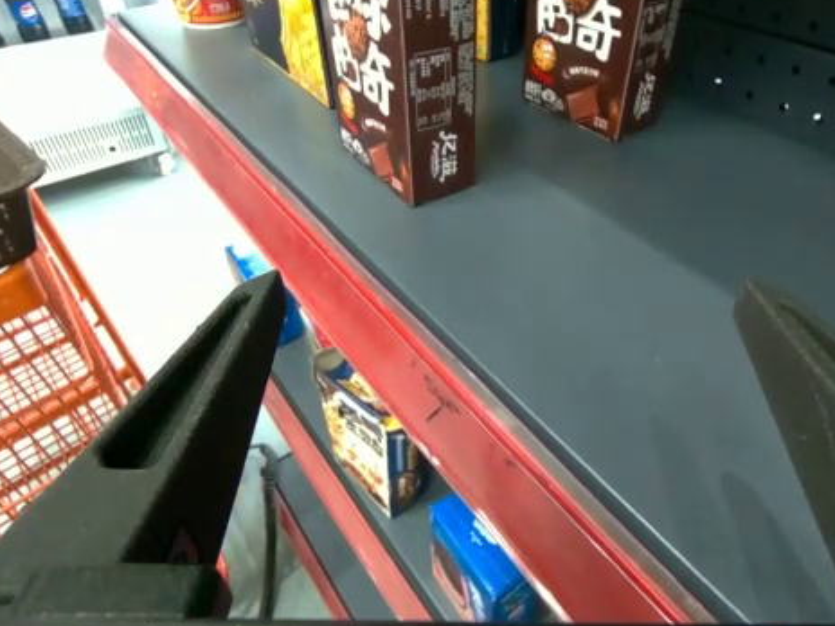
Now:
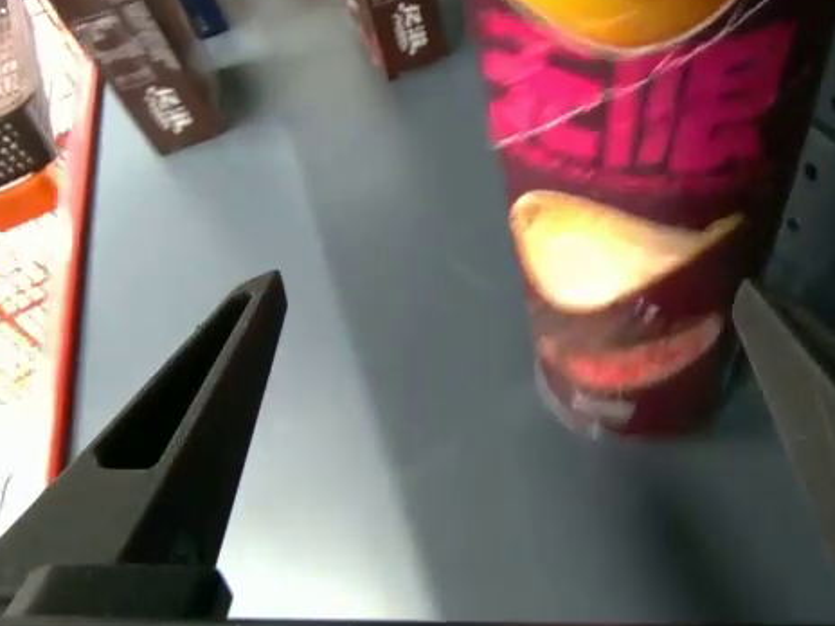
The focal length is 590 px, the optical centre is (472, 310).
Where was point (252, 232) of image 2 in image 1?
[580, 240]
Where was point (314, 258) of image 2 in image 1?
[669, 251]
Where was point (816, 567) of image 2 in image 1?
out of view
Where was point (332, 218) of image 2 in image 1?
[648, 219]
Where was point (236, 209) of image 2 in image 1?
[537, 224]
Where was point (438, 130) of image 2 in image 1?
[664, 146]
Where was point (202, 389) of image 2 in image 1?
on the gripper
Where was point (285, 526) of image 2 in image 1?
out of view
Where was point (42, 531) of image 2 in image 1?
on the gripper
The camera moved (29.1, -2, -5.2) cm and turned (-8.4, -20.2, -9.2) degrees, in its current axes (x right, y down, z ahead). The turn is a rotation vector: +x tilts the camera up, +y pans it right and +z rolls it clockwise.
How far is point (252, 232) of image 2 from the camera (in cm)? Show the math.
Match in image 1: (580, 240)
Lens distortion: small
With the camera's turn undone = (580, 240) rotated by (8.4, 20.2, 9.2) degrees = (847, 173)
Shift in x = 847 − 252 = 595 px
Pixels from centre = 847 − 472 = 375 px
Depth = (focal length × move right − pixels from centre × move ahead) ÷ shift = (590 × 29.1 − 375 × (-5.2)) ÷ 595 = (17169 − (-1950)) ÷ 595 = 19119 ÷ 595 = 32.1 cm
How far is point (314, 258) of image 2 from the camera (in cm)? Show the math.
Match in image 1: (669, 251)
Lens distortion: small
With the camera's turn undone = (669, 251) rotated by (8.4, 20.2, 9.2) degrees = (970, 198)
Shift in x = 970 − 314 = 656 px
Pixels from centre = 970 − 472 = 498 px
Depth = (focal length × move right − pixels from centre × move ahead) ÷ shift = (590 × 29.1 − 498 × (-5.2)) ÷ 656 = (17169 − (-2589.6)) ÷ 656 = 19758.6 ÷ 656 = 30.1 cm
